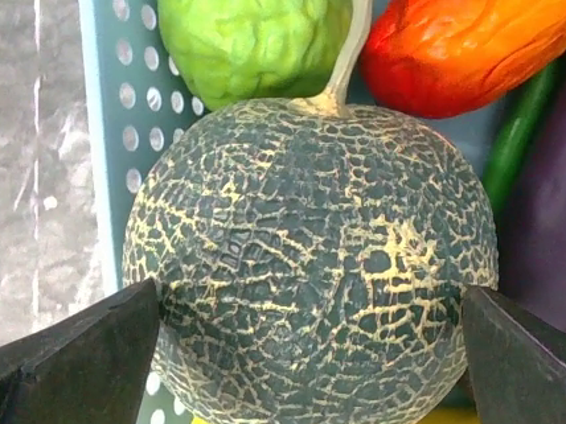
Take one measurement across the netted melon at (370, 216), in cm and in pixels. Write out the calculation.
Real size ≈ 9.3 cm
Edges: (194, 125), (495, 282)
Size in the image = sqrt((495 - 194)^2 + (282 - 125)^2) = 339 px
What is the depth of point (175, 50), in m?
0.203
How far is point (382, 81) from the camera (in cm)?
19.8
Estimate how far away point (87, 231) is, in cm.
29.0
